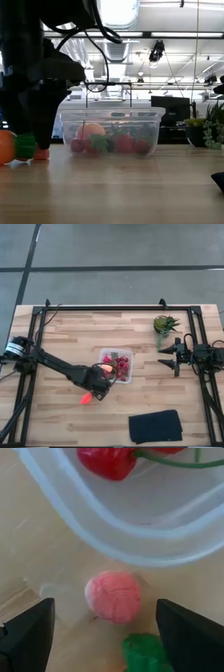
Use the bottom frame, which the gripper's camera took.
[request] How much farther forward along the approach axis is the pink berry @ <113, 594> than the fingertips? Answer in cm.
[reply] 0.8 centimetres
